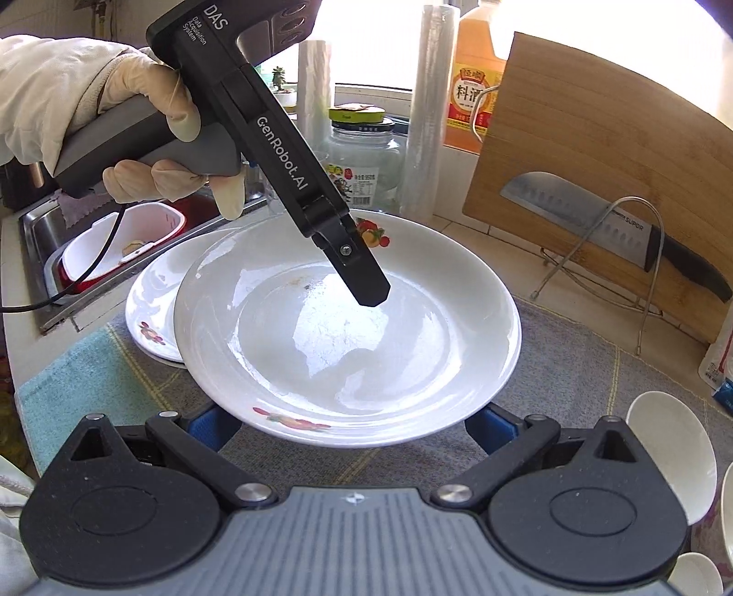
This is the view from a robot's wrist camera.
1. Tell me the distance between the camera and the point at x=128, y=180.
Close to 14.3 cm.
2. How far back from the lens is the red-white basket @ x=123, y=242?
49.7 cm, roughly.
3. Calculate the distance from the point at x=155, y=439 to the point at x=105, y=177.
Roughly 15.4 cm in a straight line.
4. The point at x=155, y=439 and the point at x=305, y=268: which one is nearer to the camera?
The point at x=155, y=439 is nearer the lens.
5. Looking at this photo, is the point at x=109, y=142 or the point at x=135, y=311 farther from where the picture was taken?
The point at x=135, y=311 is further.
6. What's the camera's distance to the point at x=105, y=177?
About 14.1 cm.
7. In this picture, how far from the camera is the point at x=445, y=290?
Roughly 18.7 cm.
8. Let me check the distance from the red-white basket @ x=123, y=242 to the point at x=305, y=268.
It's about 49.3 cm.
